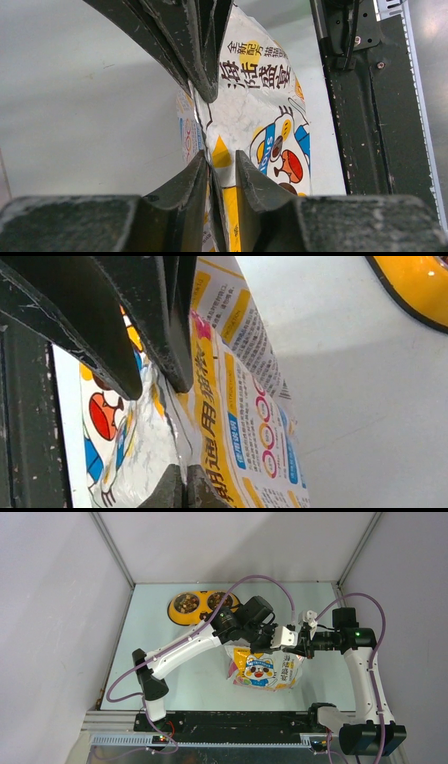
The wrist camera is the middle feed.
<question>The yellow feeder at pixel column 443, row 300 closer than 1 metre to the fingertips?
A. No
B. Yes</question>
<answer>B. Yes</answer>
